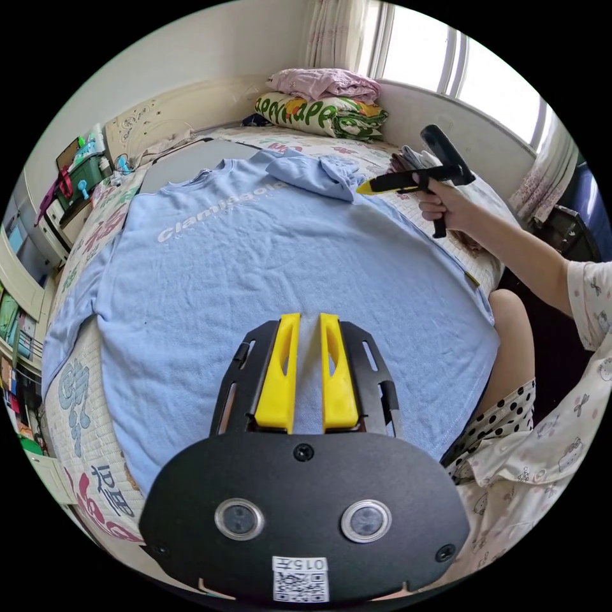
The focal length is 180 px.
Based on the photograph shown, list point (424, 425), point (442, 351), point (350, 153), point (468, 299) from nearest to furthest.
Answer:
point (424, 425) → point (442, 351) → point (468, 299) → point (350, 153)

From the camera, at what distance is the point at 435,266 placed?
40.3 centimetres

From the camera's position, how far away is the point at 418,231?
48.1cm

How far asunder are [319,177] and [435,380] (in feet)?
2.19

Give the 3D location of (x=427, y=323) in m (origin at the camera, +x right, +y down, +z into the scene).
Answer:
(0.244, 0.022, 0.318)

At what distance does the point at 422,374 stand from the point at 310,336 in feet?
0.70

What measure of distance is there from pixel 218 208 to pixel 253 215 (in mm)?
130

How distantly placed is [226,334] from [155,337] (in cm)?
15.0

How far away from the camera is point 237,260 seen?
352 millimetres

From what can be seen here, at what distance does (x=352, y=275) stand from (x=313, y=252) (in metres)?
0.10

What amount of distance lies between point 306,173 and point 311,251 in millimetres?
370

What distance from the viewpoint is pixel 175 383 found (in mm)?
233

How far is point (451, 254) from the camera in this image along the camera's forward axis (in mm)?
468

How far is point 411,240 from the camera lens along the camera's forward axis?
435 mm

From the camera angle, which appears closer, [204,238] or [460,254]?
[204,238]

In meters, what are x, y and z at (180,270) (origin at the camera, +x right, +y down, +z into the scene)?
(-0.285, -0.093, 0.333)

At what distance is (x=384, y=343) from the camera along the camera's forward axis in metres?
0.29

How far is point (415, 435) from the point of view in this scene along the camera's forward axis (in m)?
0.22

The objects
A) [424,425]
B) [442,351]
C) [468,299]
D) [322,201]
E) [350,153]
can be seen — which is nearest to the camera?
[424,425]

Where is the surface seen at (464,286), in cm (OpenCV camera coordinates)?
(44.2, -7.3, 38.7)

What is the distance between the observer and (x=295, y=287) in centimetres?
33.0

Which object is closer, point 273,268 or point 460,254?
point 273,268

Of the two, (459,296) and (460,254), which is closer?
(459,296)
